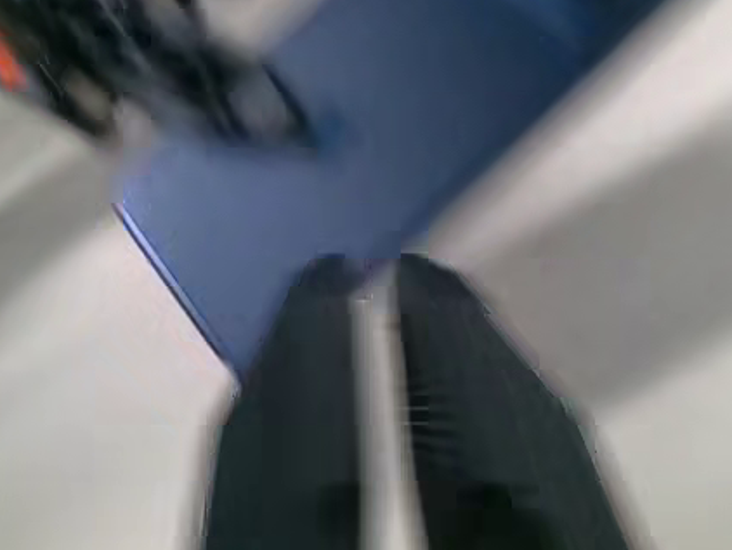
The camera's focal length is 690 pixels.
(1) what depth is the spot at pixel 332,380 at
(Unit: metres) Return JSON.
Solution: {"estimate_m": 0.068}
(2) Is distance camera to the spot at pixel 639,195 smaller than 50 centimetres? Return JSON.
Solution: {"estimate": true}
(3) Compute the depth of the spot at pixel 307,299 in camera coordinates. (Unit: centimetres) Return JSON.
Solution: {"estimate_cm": 8.0}
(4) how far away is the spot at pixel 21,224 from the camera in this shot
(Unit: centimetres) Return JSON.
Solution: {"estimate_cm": 33.7}
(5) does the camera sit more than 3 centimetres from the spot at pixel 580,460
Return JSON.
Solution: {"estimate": true}
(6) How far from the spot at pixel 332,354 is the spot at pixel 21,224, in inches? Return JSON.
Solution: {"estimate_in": 12.6}
